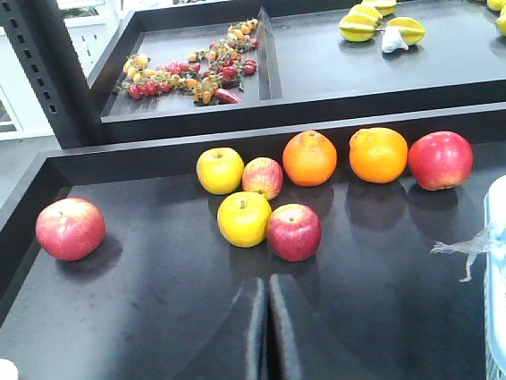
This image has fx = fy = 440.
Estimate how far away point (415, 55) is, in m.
1.10
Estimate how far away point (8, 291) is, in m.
0.64
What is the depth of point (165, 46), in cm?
132.5
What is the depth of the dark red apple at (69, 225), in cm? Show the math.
Physical span ≈ 9.0 cm
Opposite edges: (54, 203), (88, 254)
Span in the image = √((88 - 54)² + (254 - 203)²) = 61 px
Depth = focal length × physical span / span in the image = 440 × 9.0 / 61 = 64.9 cm
